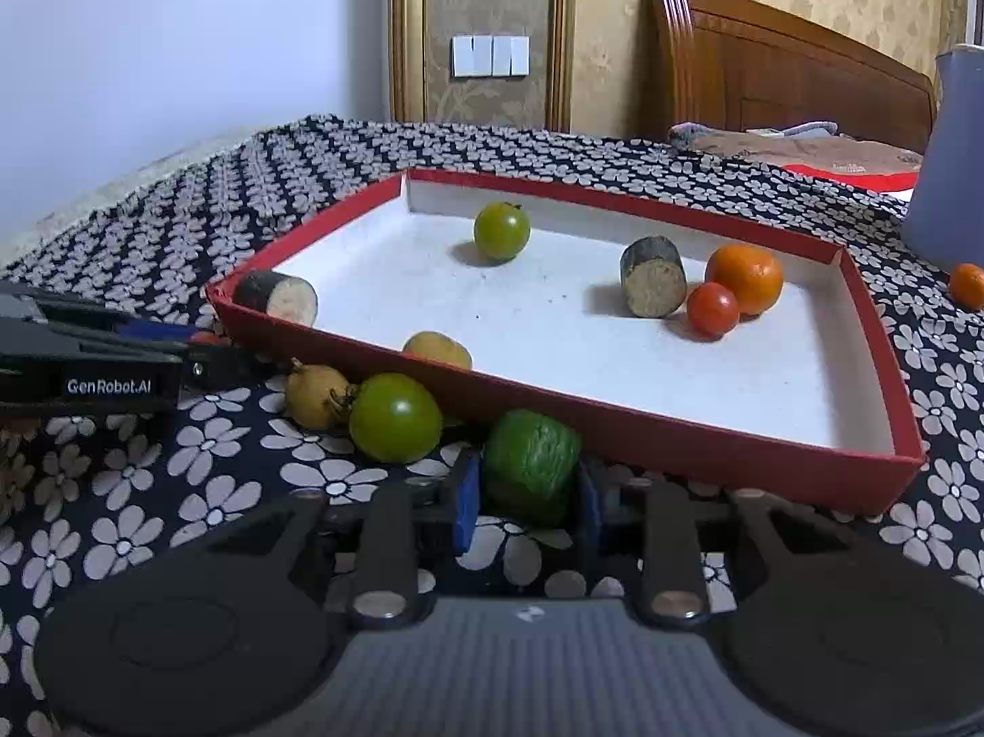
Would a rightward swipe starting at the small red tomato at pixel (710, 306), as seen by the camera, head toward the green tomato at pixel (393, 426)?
no
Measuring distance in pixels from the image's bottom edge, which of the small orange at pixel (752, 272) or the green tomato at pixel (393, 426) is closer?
the green tomato
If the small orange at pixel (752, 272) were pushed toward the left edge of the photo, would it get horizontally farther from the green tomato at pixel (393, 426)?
no
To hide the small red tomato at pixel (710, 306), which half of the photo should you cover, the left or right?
right
